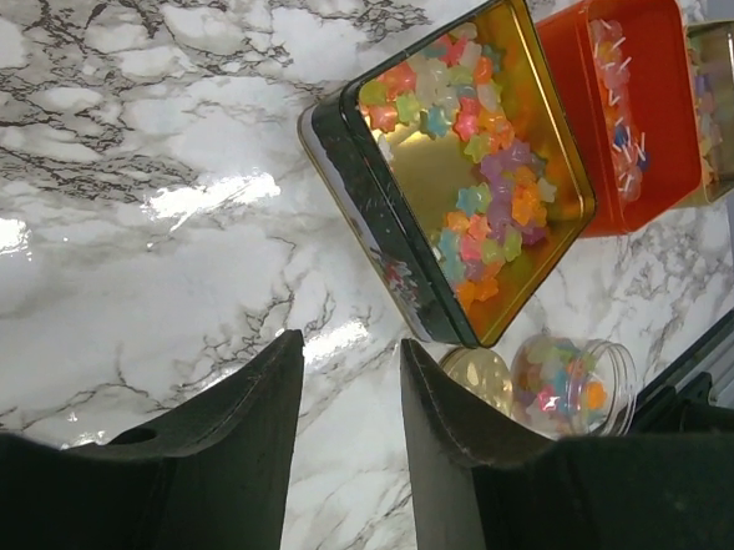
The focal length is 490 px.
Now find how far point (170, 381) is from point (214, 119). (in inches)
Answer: I'd say 5.2 in.
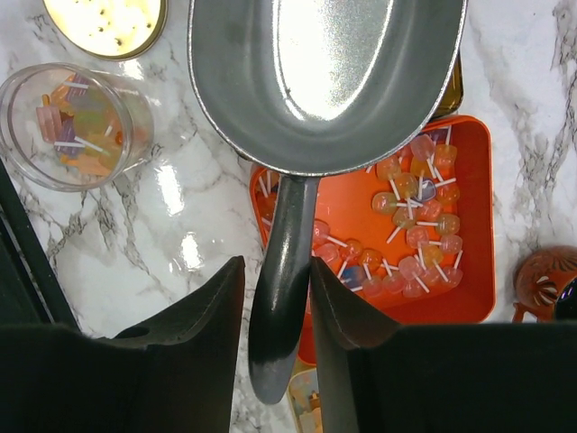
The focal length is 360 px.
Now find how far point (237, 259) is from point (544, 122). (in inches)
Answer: I'd say 12.9 in.
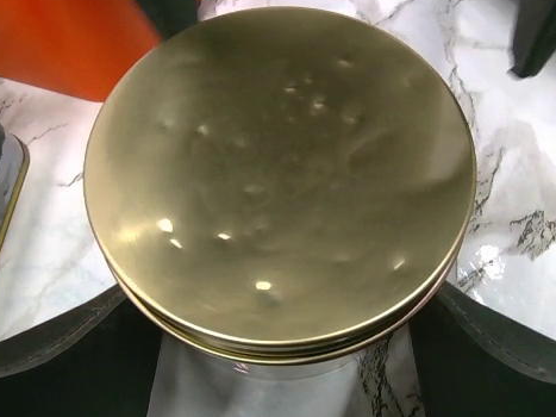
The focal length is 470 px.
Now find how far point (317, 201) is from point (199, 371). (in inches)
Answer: I'd say 3.1 in.
